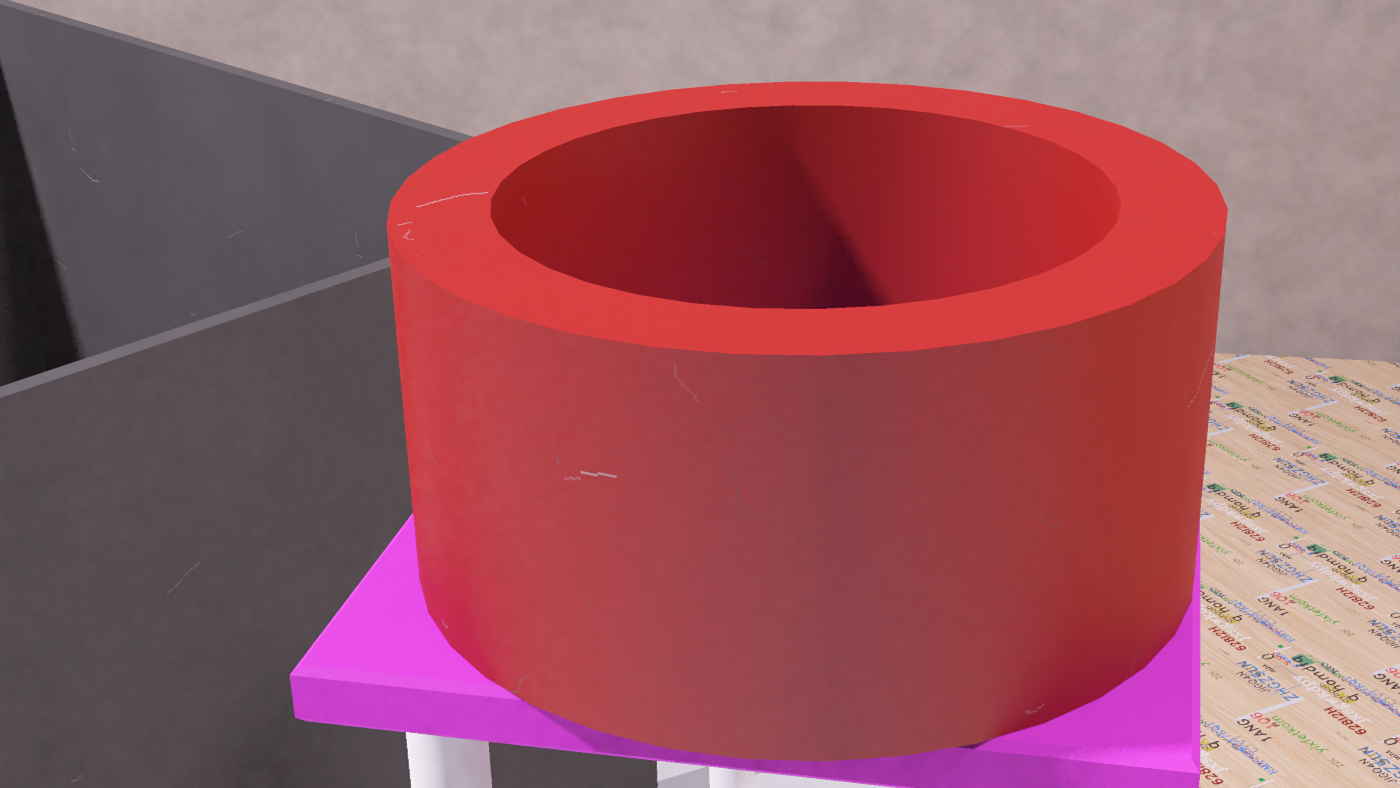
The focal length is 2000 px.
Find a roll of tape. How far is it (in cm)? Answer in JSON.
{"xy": [807, 445], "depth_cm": 20.2}
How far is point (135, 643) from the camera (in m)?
0.519
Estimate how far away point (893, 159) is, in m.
0.278
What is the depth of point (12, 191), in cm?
89.0
